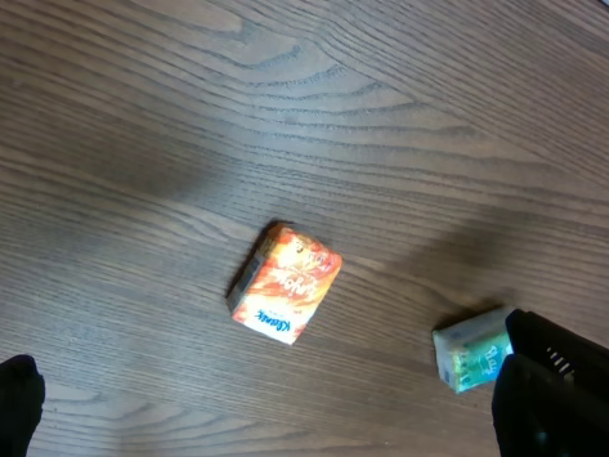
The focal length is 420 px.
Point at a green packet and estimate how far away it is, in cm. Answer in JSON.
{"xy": [471, 343], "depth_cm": 32.8}
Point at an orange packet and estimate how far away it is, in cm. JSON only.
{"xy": [291, 269], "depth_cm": 28.4}
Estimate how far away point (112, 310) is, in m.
0.300
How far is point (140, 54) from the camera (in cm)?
25.1
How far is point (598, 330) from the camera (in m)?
0.393
